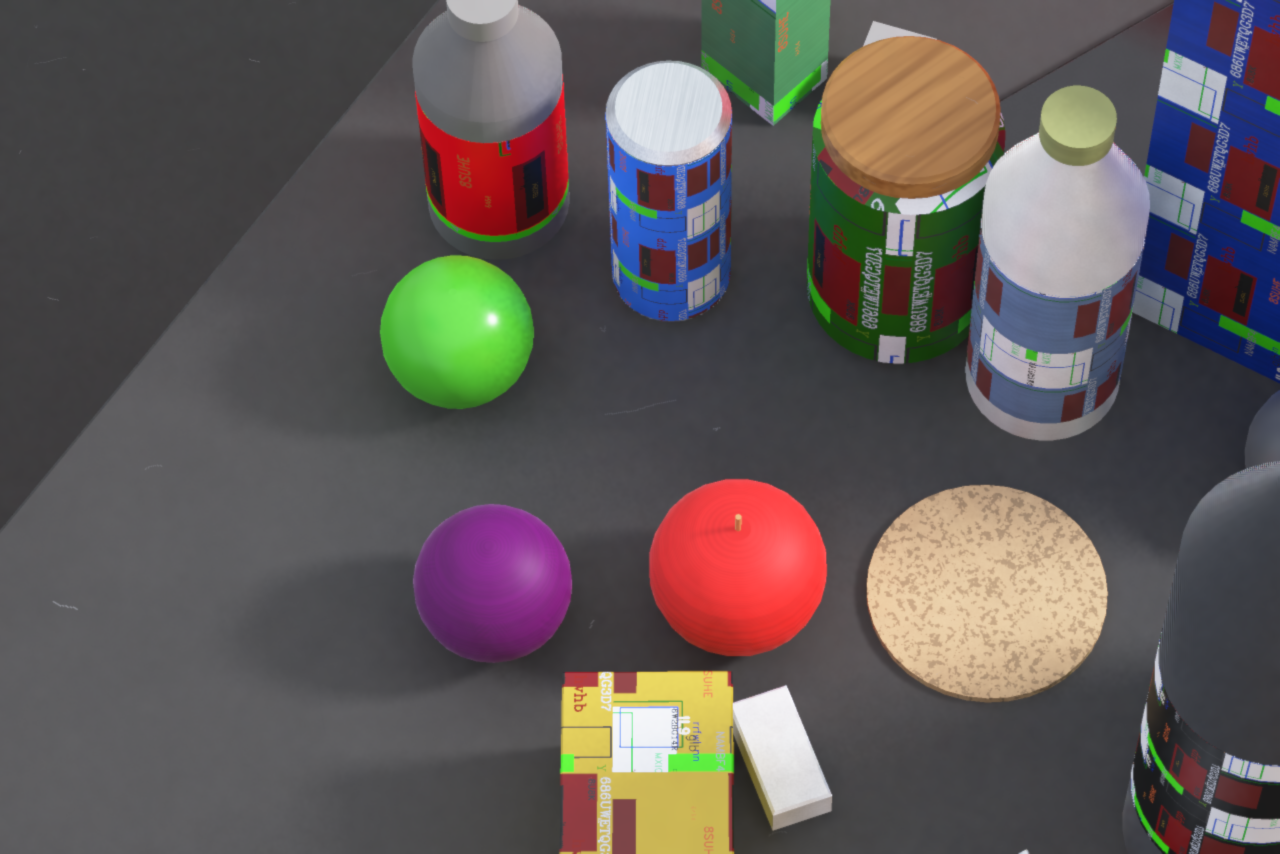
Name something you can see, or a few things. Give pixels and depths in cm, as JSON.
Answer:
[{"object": "ball", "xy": [456, 332], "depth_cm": 170.4}, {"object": "coaster", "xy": [986, 593], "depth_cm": 170.3}]

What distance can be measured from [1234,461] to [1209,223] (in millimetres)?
115

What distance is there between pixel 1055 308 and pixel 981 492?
113 millimetres

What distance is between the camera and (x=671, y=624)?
1.67 m

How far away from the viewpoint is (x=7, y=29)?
261.6 cm

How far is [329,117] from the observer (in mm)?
2578

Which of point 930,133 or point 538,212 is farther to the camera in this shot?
point 538,212

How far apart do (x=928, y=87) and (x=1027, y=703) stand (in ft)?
0.86

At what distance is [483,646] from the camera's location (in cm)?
165.5

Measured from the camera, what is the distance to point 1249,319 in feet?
5.67

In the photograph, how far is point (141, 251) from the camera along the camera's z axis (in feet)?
8.30

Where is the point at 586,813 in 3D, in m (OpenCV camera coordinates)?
(-0.021, 0.153, 1.583)

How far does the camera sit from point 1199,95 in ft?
5.30

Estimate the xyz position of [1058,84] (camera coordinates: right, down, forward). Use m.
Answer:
(0.192, -0.157, 1.828)

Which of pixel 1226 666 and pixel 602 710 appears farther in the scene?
pixel 602 710

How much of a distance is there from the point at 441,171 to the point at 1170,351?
332 millimetres

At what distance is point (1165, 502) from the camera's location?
1728 millimetres

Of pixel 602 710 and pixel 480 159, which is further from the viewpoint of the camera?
pixel 480 159
